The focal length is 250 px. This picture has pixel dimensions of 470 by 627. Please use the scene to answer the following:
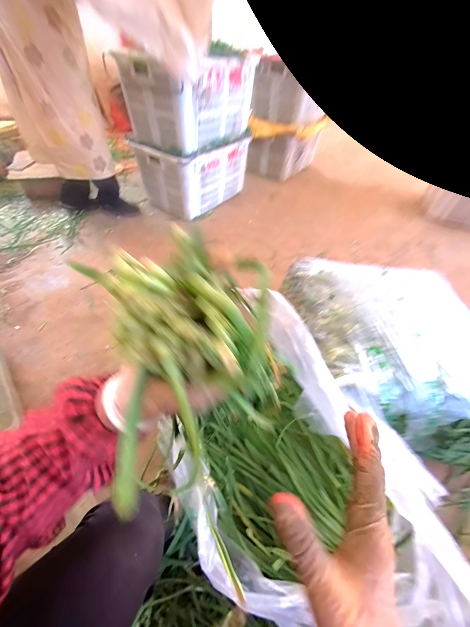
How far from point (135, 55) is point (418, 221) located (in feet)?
5.834

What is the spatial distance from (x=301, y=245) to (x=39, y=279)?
1.312m

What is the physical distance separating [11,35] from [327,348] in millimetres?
1510

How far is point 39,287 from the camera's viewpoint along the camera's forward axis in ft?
3.535

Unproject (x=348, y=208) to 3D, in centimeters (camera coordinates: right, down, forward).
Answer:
(76.5, -70.7, 166.7)

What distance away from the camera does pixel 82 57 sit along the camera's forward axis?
1022 mm

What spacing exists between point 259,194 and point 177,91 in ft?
2.631

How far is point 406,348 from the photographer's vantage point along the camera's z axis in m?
0.635

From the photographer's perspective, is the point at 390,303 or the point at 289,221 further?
the point at 289,221

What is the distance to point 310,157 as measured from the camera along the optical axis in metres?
2.052

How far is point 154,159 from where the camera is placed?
1332 mm

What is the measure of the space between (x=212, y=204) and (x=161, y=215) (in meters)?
0.333

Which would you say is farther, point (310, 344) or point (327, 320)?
point (327, 320)

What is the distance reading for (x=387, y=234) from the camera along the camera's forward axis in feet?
4.942

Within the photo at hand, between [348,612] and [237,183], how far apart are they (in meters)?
1.792

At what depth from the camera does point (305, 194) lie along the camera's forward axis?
1.756 m

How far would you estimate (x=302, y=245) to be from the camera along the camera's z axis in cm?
141.3

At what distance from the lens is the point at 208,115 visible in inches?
46.55

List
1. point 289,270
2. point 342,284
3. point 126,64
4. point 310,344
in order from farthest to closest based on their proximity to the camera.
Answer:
1. point 126,64
2. point 289,270
3. point 342,284
4. point 310,344

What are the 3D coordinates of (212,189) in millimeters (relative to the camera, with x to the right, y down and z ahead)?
(-135, -736, 1474)

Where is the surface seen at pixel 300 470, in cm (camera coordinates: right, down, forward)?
(13.6, 32.4, 51.1)

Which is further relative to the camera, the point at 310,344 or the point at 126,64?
the point at 126,64

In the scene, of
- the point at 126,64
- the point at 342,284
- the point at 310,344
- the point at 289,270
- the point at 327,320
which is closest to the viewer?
the point at 310,344
